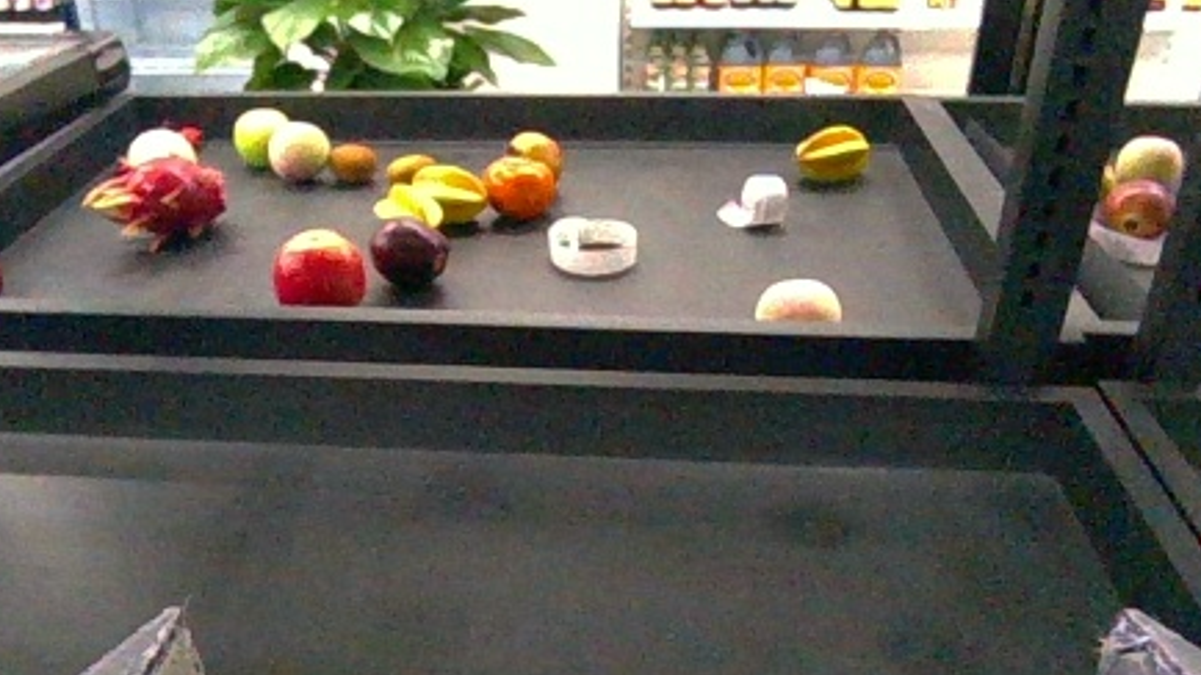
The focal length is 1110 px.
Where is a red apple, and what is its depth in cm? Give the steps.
Pixel: (322, 272)
Endpoints: (275, 268), (363, 268)
Size in pixels = 363 - 275 = 88 px
True size ~ 8.8 cm
Depth = focal length * true size / size in pixels = 1110 * 8.8 / 88 = 111.0 cm
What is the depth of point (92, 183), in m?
1.48
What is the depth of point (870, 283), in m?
1.16
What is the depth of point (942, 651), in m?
0.71
